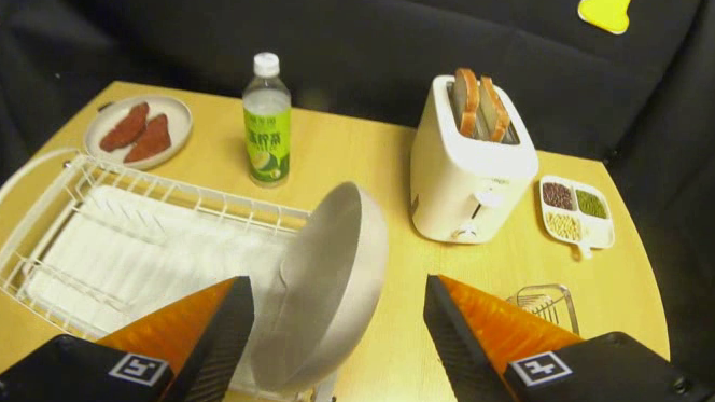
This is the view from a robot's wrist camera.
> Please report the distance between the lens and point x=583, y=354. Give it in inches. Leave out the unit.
2.9
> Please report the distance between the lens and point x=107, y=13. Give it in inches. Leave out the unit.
19.9
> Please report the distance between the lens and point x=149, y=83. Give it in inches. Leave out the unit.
26.0
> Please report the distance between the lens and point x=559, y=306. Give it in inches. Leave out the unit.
15.9
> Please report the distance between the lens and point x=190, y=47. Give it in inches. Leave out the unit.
23.2
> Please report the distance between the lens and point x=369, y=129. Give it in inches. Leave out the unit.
24.3
